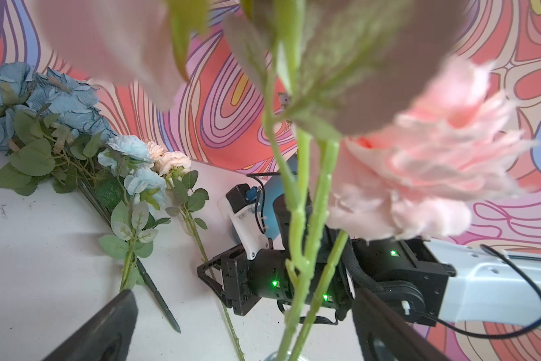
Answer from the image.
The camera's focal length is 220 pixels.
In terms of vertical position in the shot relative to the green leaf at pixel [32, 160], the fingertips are further down.
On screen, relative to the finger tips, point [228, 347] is lower.
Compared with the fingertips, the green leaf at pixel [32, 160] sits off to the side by 10 in left.
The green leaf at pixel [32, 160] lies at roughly 11 in from the camera.
